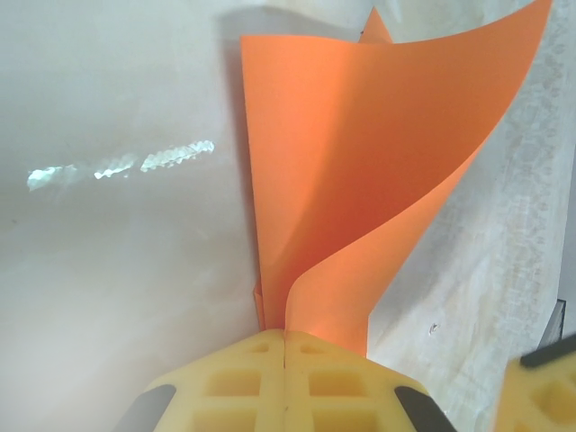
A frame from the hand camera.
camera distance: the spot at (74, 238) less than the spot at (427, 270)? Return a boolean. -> true
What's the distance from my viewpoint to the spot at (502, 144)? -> 22.4 cm
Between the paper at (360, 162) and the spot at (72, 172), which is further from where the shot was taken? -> the paper at (360, 162)
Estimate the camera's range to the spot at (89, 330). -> 6.2 cm
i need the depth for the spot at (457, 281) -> 19.6 cm
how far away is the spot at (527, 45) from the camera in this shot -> 8.4 cm
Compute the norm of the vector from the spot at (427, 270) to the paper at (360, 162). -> 9.1 cm
